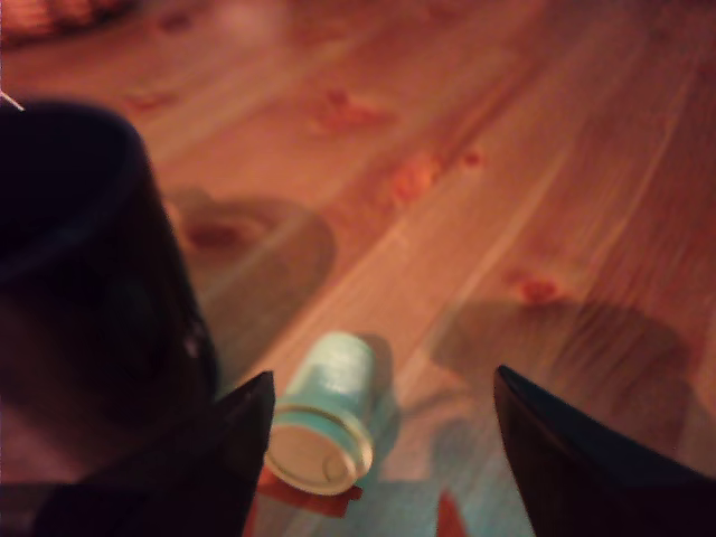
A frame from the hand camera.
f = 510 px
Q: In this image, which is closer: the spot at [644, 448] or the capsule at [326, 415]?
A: The spot at [644, 448]
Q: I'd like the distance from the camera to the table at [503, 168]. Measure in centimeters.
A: ~28.4 cm
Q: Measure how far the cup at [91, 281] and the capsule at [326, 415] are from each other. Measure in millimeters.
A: ~68 mm
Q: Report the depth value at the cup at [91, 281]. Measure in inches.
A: ~4.4 in
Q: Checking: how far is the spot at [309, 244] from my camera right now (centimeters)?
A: ~24.1 cm
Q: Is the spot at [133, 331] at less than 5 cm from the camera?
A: Nope
